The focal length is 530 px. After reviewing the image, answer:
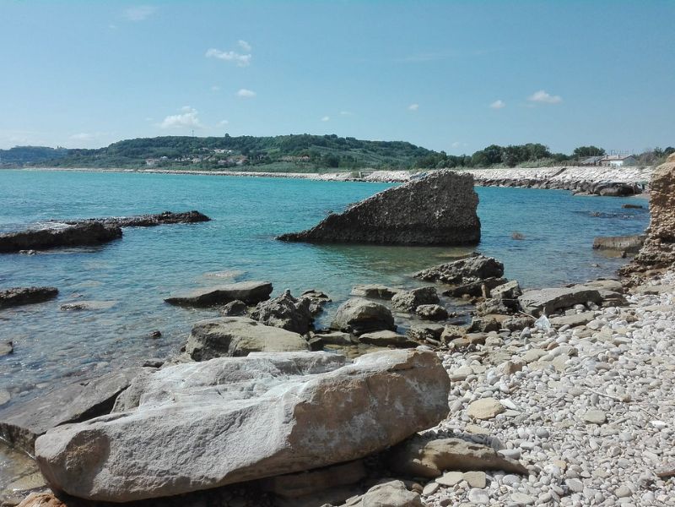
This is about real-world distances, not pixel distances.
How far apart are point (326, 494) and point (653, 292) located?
11048 millimetres

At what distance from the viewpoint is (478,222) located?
81.0ft

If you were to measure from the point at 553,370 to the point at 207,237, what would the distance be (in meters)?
20.8

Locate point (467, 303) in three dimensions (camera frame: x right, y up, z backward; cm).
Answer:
(331, -128, -1341)

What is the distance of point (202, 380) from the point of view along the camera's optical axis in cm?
536

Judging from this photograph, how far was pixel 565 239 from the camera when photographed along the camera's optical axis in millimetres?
26328

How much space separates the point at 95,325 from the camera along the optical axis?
433 inches

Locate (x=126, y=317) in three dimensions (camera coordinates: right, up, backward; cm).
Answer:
(-467, -141, -1166)

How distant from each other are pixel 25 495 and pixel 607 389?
646cm

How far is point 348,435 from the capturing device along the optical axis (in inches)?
182

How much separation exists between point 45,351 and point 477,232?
19.4 m

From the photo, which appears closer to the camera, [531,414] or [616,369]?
[531,414]

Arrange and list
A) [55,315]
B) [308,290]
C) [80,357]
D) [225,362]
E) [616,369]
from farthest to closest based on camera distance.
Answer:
[308,290] → [55,315] → [80,357] → [616,369] → [225,362]

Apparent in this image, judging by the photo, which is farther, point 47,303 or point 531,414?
point 47,303

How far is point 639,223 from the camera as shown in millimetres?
34125

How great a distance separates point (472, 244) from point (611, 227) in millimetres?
12783

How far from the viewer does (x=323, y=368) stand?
18.7 feet

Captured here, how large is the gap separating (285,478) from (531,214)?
131ft

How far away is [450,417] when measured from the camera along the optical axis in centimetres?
616

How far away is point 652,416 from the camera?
5.52 m

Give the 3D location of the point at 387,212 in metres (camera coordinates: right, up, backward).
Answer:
(2.28, 1.86, -24.02)

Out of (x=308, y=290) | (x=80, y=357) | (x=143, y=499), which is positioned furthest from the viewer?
(x=308, y=290)

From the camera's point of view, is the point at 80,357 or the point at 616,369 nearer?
the point at 616,369
